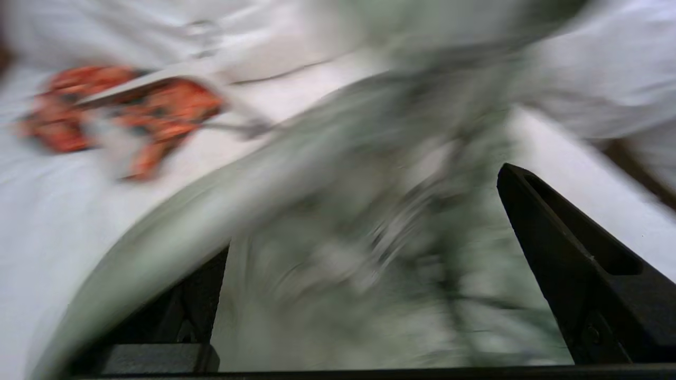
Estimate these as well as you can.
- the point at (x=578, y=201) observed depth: 50.9 cm
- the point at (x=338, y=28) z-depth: 82.1 cm
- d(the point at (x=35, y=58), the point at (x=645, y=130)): 150.6 cm
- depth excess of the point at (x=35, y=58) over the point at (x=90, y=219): 30.4 cm
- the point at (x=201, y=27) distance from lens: 73.4 cm
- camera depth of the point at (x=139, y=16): 72.2 cm
